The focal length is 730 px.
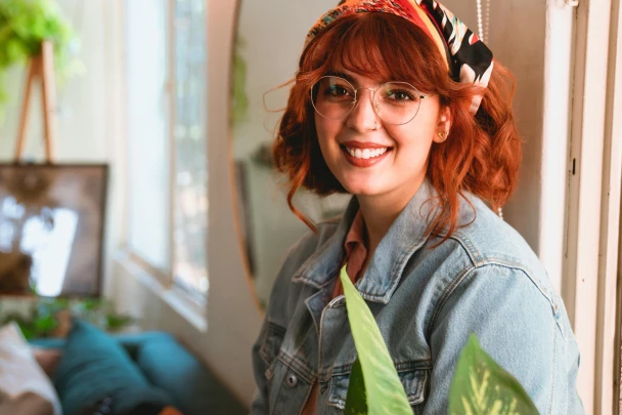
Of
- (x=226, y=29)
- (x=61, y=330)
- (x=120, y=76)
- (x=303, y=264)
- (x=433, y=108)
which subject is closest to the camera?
(x=433, y=108)

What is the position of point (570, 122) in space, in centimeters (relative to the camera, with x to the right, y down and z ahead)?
(37, -12, 106)

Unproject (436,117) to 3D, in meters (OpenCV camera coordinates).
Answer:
(0.17, -0.12, 0.99)

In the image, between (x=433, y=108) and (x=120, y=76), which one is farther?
(x=120, y=76)

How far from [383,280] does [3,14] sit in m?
3.59

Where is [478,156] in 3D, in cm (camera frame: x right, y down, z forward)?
(23, -7, 100)

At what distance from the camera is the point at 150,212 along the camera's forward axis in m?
4.10

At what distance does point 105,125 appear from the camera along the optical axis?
467 centimetres

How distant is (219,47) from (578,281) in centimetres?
156

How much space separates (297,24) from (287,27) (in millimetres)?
59

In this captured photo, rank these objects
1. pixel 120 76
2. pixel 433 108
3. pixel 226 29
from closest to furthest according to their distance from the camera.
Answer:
pixel 433 108 < pixel 226 29 < pixel 120 76

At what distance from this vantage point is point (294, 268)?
4.06ft

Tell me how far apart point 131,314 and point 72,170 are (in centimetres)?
88

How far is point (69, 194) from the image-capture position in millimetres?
3786

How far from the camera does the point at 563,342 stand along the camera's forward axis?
2.86ft

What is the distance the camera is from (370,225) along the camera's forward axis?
1.10 metres

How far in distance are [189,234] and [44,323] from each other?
0.84 meters

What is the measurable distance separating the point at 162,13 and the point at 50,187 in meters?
1.07

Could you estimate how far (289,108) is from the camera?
1.13m

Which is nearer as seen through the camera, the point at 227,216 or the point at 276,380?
the point at 276,380

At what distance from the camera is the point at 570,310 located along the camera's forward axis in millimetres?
1058

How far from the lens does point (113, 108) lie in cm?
463

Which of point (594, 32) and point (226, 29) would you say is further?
point (226, 29)
